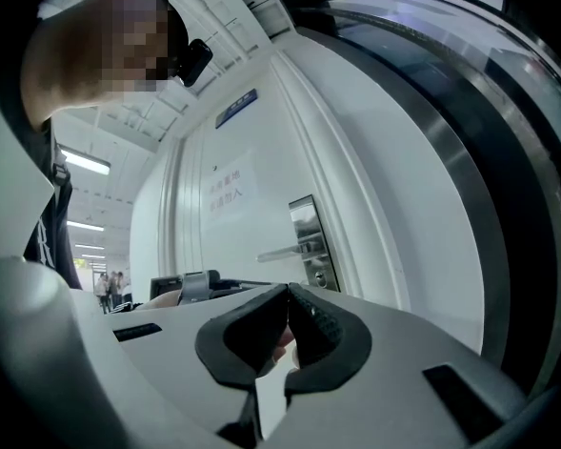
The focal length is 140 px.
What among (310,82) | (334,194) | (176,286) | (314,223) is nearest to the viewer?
(176,286)

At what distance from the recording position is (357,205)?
26.3 centimetres

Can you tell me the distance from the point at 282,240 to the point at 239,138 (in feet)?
1.60

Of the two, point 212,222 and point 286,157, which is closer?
point 286,157

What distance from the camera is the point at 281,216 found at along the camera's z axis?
1.324 feet

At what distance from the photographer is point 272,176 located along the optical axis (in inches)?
17.25

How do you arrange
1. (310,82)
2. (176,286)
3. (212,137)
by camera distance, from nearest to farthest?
(176,286) → (310,82) → (212,137)

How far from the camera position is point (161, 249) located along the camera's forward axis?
0.68m

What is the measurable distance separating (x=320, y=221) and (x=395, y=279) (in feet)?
0.67

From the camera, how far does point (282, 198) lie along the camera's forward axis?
16.14 inches

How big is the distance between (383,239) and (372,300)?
0.391ft

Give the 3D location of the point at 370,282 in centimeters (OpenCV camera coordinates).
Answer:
(16.9, 11.3, 24.0)

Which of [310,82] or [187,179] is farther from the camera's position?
[187,179]

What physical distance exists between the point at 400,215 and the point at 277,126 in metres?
0.48

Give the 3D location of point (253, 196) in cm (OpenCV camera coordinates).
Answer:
(-8.8, -9.1, 46.3)

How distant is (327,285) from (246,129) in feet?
2.17

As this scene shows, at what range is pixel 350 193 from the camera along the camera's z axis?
0.27m

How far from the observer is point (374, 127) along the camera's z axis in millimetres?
273

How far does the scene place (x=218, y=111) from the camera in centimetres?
71.7

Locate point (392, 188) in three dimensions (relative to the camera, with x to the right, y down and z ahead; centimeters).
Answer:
(23.2, -7.2, 24.6)

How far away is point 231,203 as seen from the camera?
0.51m

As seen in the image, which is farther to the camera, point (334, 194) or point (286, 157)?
point (286, 157)

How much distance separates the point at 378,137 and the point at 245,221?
0.45 meters
